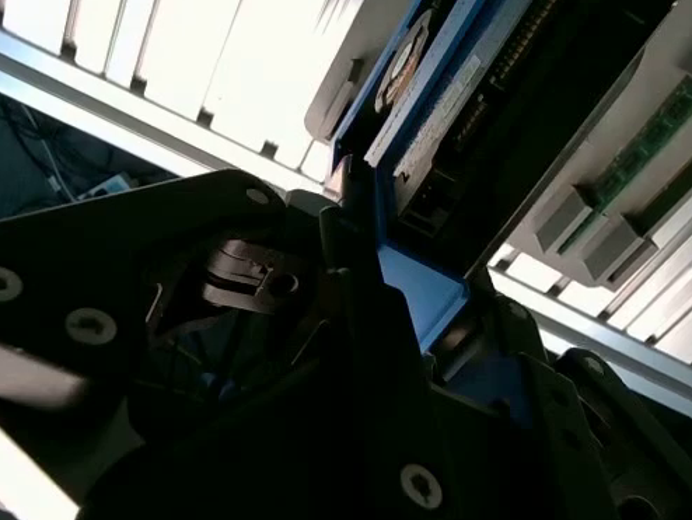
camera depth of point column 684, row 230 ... 32.4 cm.
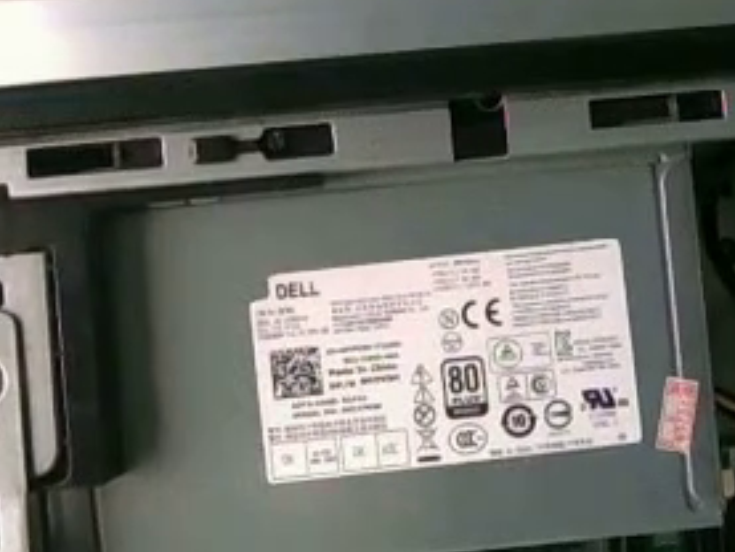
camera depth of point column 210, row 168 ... 20.8 cm.
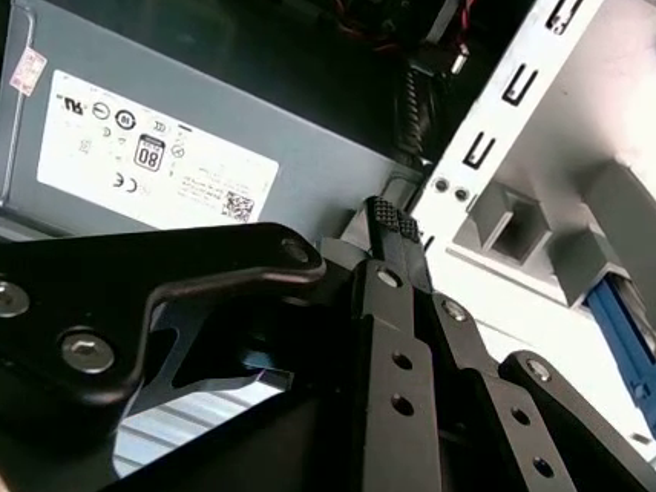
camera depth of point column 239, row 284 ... 10.0 cm.
